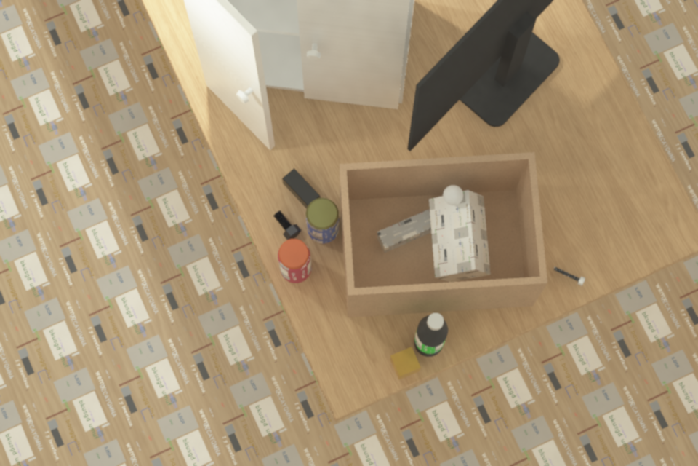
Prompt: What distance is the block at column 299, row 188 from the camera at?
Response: Depth: 3.0 m.

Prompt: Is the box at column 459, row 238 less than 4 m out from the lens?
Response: yep

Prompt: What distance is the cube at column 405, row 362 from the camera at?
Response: About 2.9 m from the camera.

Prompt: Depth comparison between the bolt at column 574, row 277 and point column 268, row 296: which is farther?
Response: Point column 268, row 296, I'd say.

